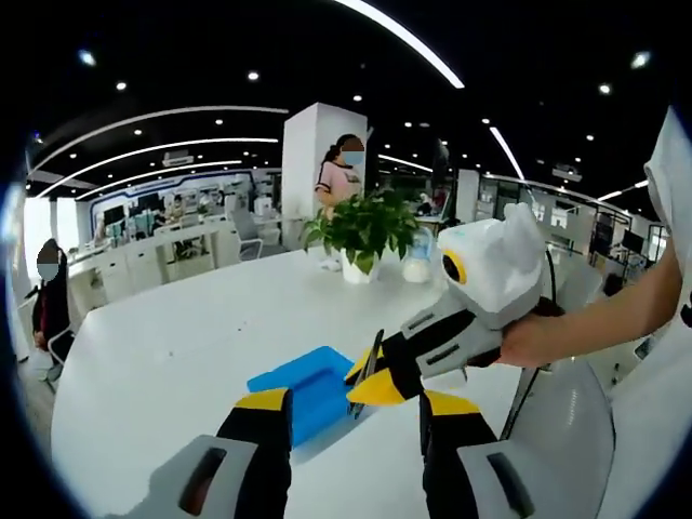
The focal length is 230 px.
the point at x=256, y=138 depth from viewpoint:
3537 mm
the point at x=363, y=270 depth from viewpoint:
742 mm
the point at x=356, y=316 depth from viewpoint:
613 mm
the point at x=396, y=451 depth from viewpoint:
258 mm
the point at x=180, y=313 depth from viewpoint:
557 mm
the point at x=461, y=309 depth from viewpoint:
179 mm
